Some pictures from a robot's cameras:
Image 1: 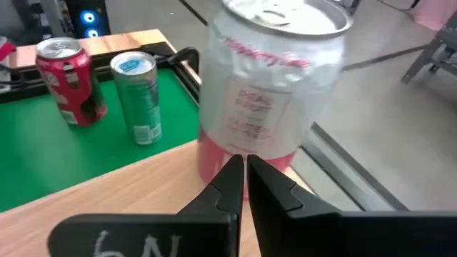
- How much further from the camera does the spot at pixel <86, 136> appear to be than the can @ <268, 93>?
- About 26.6 centimeters.
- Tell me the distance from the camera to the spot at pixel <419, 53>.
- About 281.2 centimeters.
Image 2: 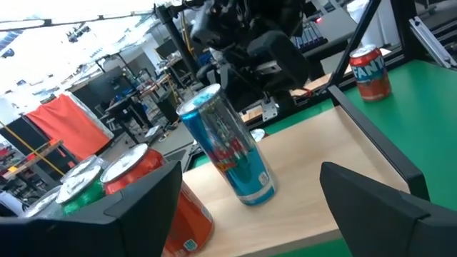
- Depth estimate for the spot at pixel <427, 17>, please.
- About 273.6 centimeters.
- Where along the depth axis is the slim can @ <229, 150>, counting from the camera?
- About 22.9 centimeters.
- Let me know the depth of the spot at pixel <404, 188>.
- About 18.7 centimeters.
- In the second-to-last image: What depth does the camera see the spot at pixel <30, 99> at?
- About 39.4 centimeters.
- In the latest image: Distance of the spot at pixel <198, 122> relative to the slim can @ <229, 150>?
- About 4.2 centimeters.
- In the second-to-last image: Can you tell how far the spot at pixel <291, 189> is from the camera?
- About 7.1 centimeters.
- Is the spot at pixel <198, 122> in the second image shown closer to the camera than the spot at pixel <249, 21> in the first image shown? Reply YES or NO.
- NO.
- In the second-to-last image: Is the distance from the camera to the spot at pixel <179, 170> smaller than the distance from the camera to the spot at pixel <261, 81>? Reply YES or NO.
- NO.
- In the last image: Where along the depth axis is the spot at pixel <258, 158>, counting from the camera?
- About 24.9 centimeters.
